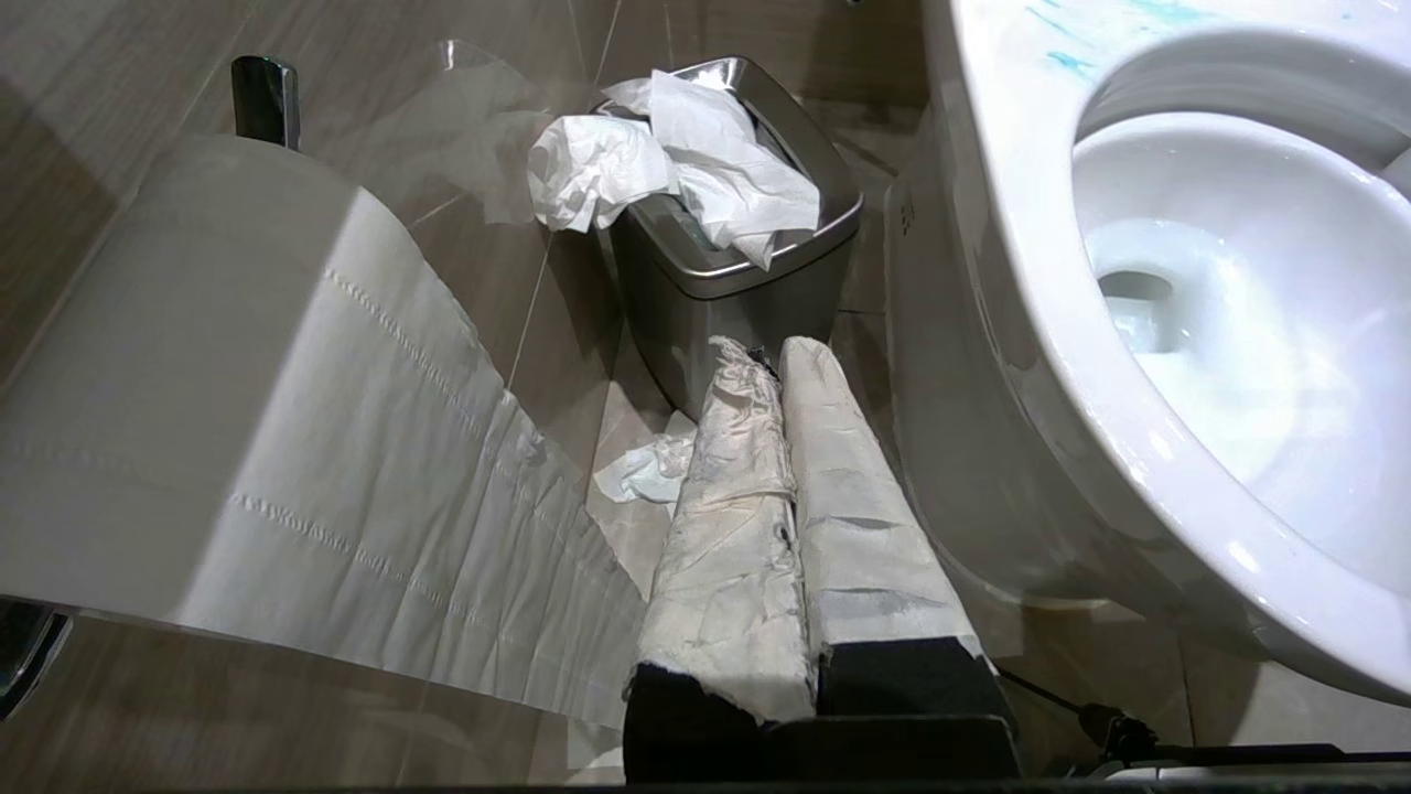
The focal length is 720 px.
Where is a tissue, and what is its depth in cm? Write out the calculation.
Position in the image: (600, 163)
Edge pixels: (568, 116), (616, 214)
Size in the image = sqrt((616 - 568)**2 + (214 - 116)**2) = 109 px
Physical size ~ 8.7 cm
Depth = focal length * physical size / size in the image = 720 * 8.7 / 109 = 57.5 cm
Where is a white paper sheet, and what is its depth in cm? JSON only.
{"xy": [287, 481], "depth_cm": 14.5}
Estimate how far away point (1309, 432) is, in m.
0.478
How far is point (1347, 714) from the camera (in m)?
0.662
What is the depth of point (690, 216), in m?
0.561
